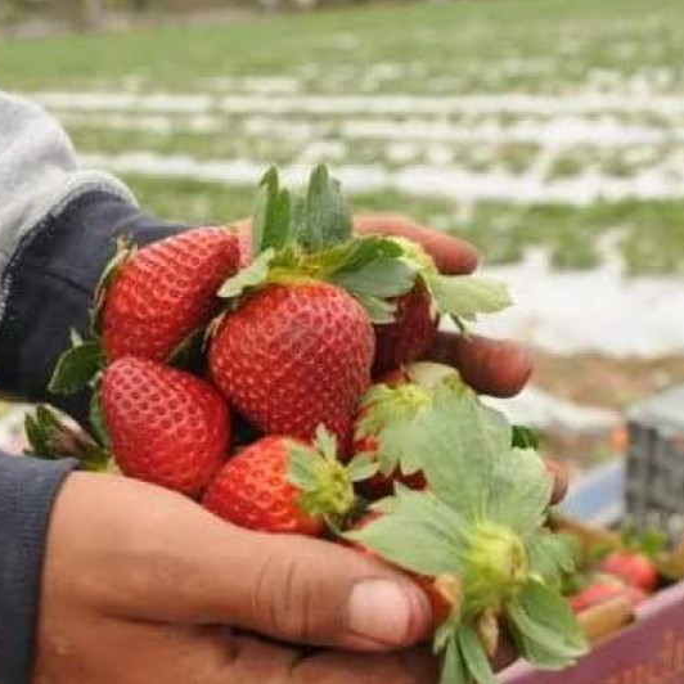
> the strawberry near 304,311 how wide
Options: 5 cm | 19 cm | 10 cm
5 cm
> The strawberry near 304,311 length?
Options: 15 cm | 7 cm
7 cm
> The red strawberry near 286,486 length?
Options: 7 cm | 4 cm | 3 cm
4 cm
> Say the depth of the red strawberry near 286,486.
Options: 119 cm | 57 cm
57 cm
> what depth is the strawberry near 304,311 at
Options: 28 cm | 59 cm
59 cm
